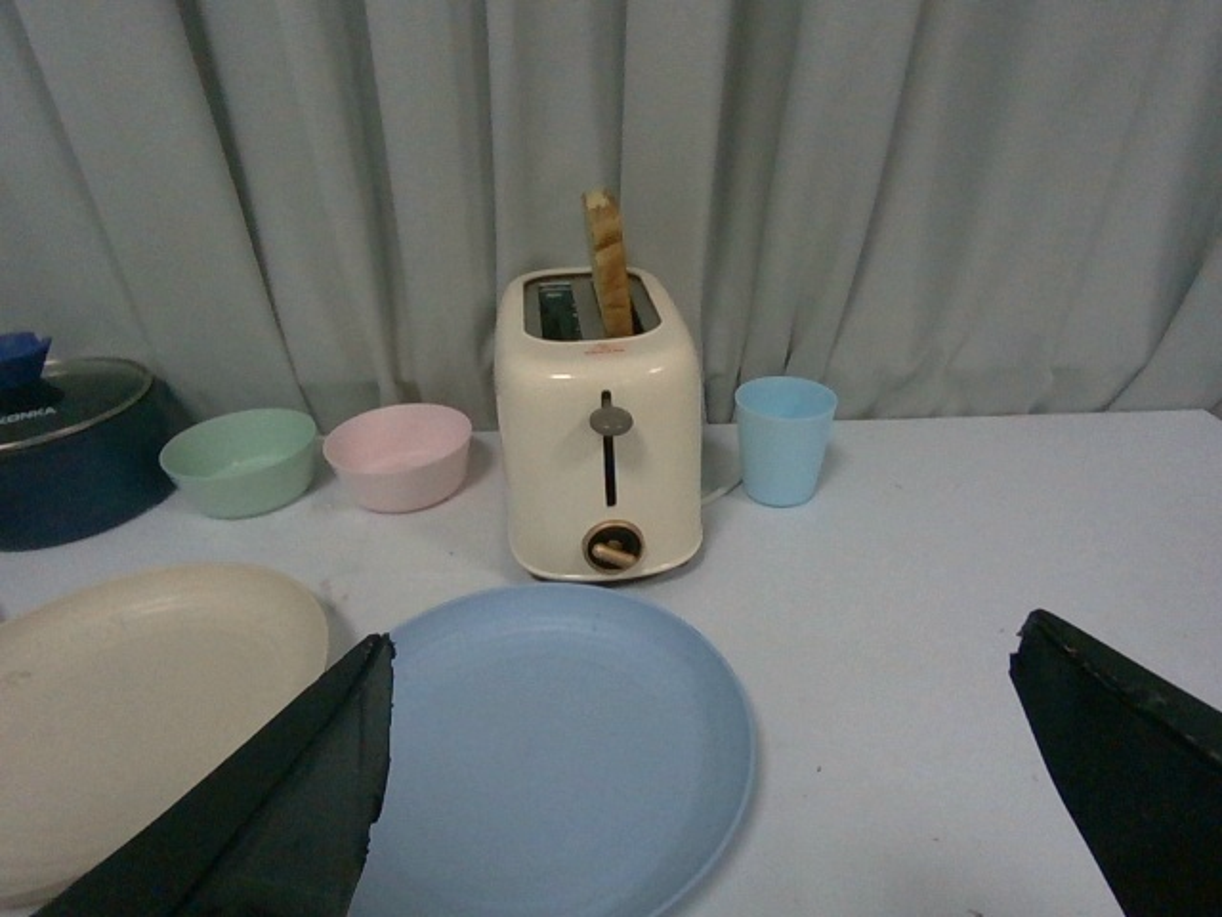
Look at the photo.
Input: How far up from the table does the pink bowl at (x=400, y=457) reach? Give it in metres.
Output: 0.045 m
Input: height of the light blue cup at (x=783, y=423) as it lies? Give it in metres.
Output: 0.080 m
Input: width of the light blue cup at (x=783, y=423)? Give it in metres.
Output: 0.067 m
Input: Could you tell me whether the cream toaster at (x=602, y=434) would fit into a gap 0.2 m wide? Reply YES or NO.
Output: YES
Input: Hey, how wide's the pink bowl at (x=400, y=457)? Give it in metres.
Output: 0.110 m
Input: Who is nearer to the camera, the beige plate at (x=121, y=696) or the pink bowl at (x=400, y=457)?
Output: The beige plate
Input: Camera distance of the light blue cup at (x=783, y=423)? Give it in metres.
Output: 0.553 m
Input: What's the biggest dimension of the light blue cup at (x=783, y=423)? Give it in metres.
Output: 0.106 m
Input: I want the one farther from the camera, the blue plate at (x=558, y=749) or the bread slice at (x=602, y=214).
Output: The bread slice
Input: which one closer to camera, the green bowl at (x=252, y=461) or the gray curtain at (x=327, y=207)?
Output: The gray curtain
